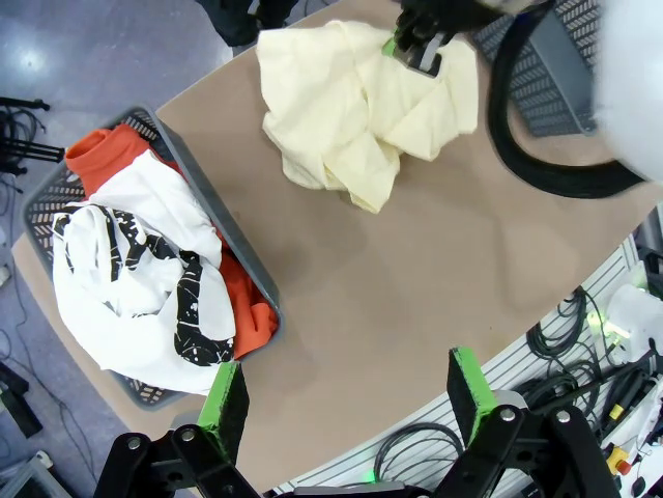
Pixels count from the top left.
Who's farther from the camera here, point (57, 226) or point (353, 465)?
Point (353, 465).
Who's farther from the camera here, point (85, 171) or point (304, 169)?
Point (304, 169).
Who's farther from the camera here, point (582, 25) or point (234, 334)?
Point (582, 25).
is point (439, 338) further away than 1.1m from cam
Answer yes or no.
No.
